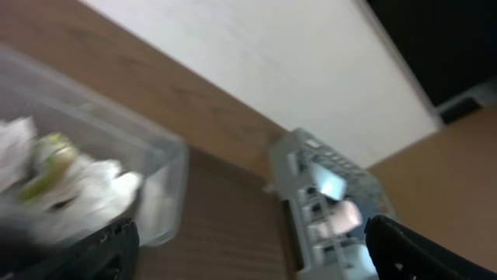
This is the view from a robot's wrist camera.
**Is 0.3 metres more than the distance from the fingertips to the tissues at column 71, row 183?
A. No
B. Yes**
B

